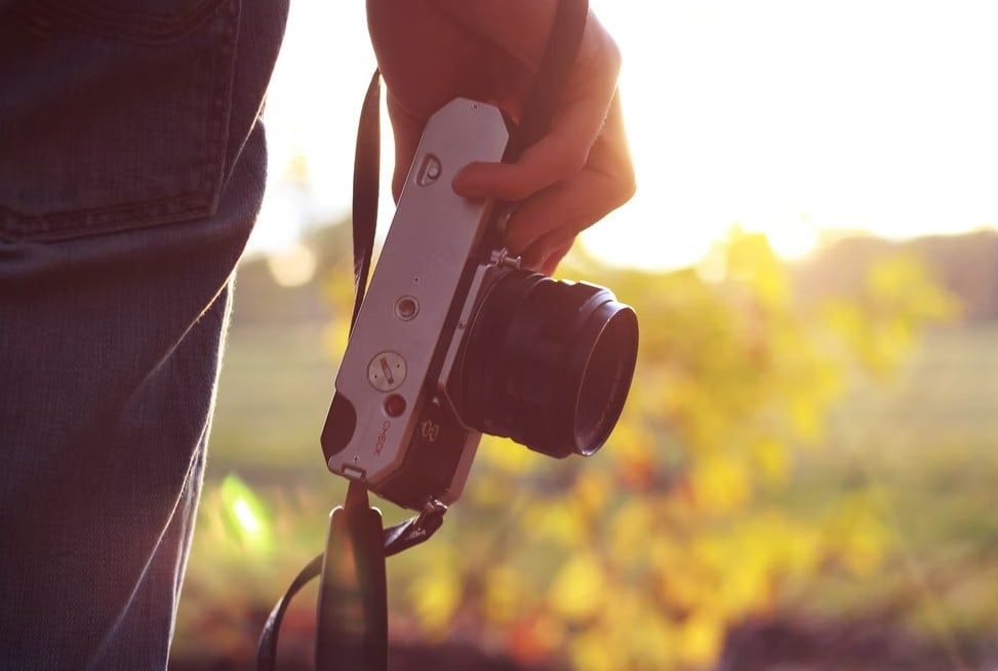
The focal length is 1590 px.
Looking at this photo, what's the depth of the camera in cm?
=> 56.1 cm
Okay, the point at x=131, y=163 versus the black camera lens: which one's closer to the camera?
=> the point at x=131, y=163
Depth of the point at x=605, y=163 from the viewer in cm?
=> 56.5 cm
What is the distance between the black camera lens at x=548, y=362 and the camera at x=469, y=339, measured point to point in cm?
=> 3.0 cm
depth from camera for the point at x=599, y=398
In cm, please.
=> 57.8 cm
